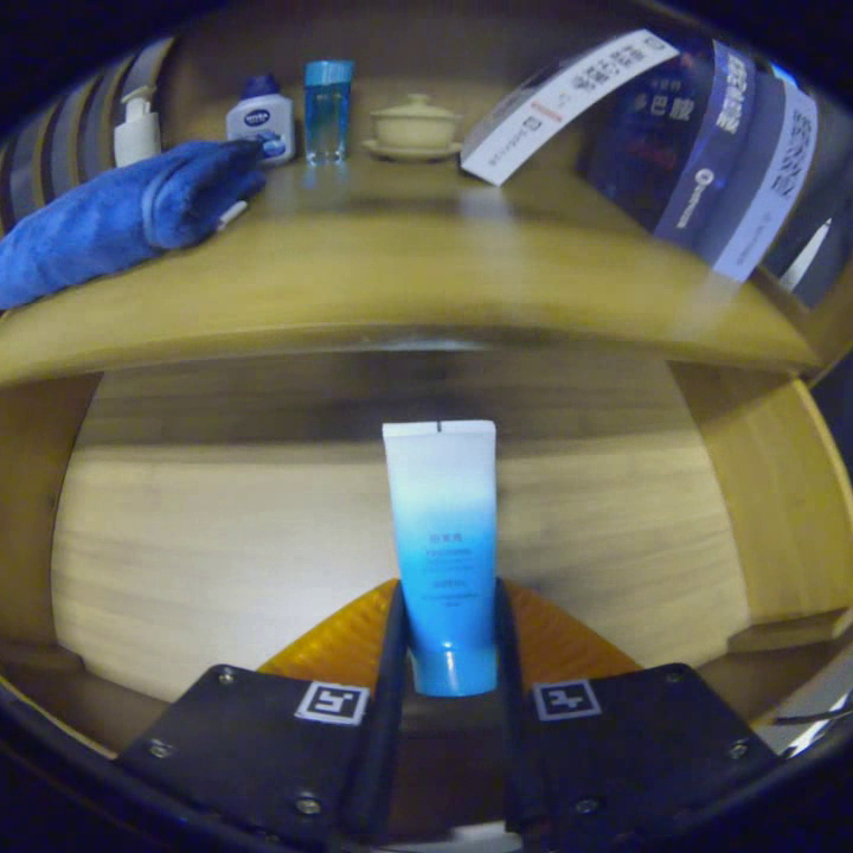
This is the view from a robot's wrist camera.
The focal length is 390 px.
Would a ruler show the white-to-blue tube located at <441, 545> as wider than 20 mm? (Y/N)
Y
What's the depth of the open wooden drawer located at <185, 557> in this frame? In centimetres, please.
17.1
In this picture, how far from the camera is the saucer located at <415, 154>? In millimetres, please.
223
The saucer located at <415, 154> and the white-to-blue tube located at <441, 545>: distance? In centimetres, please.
31.8
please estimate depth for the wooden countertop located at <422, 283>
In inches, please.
5.0
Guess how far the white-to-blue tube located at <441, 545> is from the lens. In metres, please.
0.117
